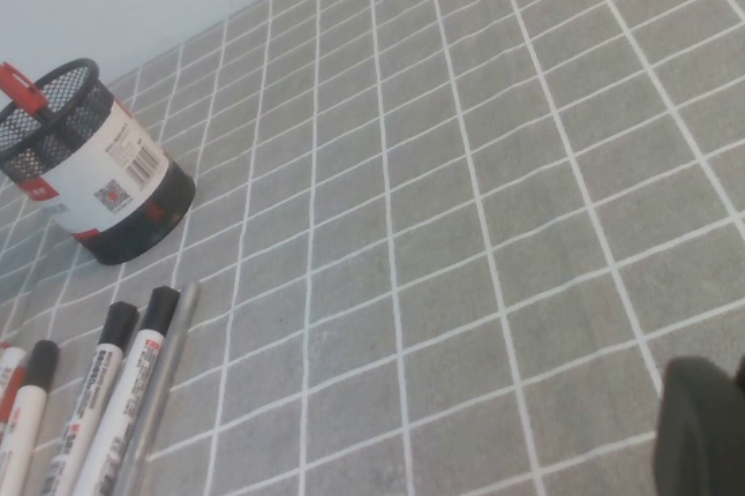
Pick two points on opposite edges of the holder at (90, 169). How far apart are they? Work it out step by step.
True span: about 8.0 cm
Edge pixels: (25, 195), (126, 110)
Span in pixels = sqrt((126 - 25)^2 + (195 - 110)^2) = 132 px
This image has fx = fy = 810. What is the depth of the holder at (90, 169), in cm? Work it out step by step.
Depth = focal length * true span / span in pixels = 810 * 8.0 / 132 = 49.1 cm
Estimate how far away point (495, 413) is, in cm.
30.5
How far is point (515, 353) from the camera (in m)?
0.320
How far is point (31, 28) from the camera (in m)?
0.764
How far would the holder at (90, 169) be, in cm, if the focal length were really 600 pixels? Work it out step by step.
Depth = focal length * true span / span in pixels = 600 * 8.0 / 132 = 36.4 cm
